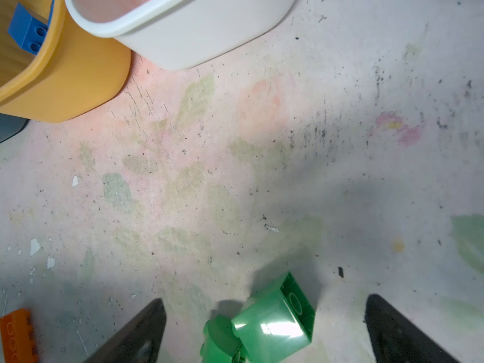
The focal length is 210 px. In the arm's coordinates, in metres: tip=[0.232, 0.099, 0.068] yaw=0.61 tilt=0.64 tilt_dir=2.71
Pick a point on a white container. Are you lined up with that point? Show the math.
White container: at (178, 32)
Where the gripper would land if it went straight down: (282, 277)
Error right in the image ≈ -0.059 m
Error up in the image ≈ 0.148 m
Image right, in the arm's axes = (cos(yaw), sin(yaw)) = (cos(0.61), sin(0.61)) = (0.820, 0.573)
Image up, in the arm's axes = (-sin(yaw), cos(yaw)) = (-0.573, 0.820)
Move = error right × image right + error up × image up = -0.059 × (0.820, 0.573) + 0.148 × (-0.573, 0.820) = (-0.133, 0.088) m
Goal = tip + move = (0.232, 0.099) + (-0.133, 0.088) = (0.099, 0.187) m
Distance to move = √((-0.133)² + 0.088²) = 0.159 m
Lined up (within 0.02 m)? 0.159 ≥ 0.02, so no
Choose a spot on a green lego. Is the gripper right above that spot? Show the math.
Green lego: at (273, 322)
Where the gripper would land if it went straight down: (282, 277)
Error right in the image ≈ -0.002 m
Error up in the image ≈ -0.019 m
Image right, in the arm's axes = (cos(yaw), sin(yaw)) = (cos(0.61), sin(0.61)) = (0.820, 0.573)
Image up, in the arm's axes = (-sin(yaw), cos(yaw)) = (-0.573, 0.820)
Move = error right × image right + error up × image up = -0.002 × (0.820, 0.573) + (-0.019) × (-0.573, 0.820) = (0.009, -0.017) m
Goal = tip + move = (0.232, 0.099) + (0.009, -0.017) = (0.241, 0.082) m
Distance to move = √(0.009² + (-0.017)²) = 0.019 m
Lined up (within 0.02 m)? 0.019 < 0.02, so yes
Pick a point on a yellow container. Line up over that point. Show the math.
Yellow container: at (47, 87)
Where the gripper would land if it went straight down: (282, 277)
Error right in the image ≈ -0.181 m
Error up in the image ≈ 0.132 m
Image right, in the arm's axes = (cos(yaw), sin(yaw)) = (cos(0.61), sin(0.61)) = (0.820, 0.573)
Image up, in the arm's axes = (-sin(yaw), cos(yaw)) = (-0.573, 0.820)
Move = error right × image right + error up × image up = -0.181 × (0.820, 0.573) + 0.132 × (-0.573, 0.820) = (-0.224, 0.005) m
Goal = tip + move = (0.232, 0.099) + (-0.224, 0.005) = (0.008, 0.104) m
Distance to move = √((-0.224)² + 0.005²) = 0.224 m
Lined up to begin with (within 0.02 m)? 0.224 ≥ 0.02, so no
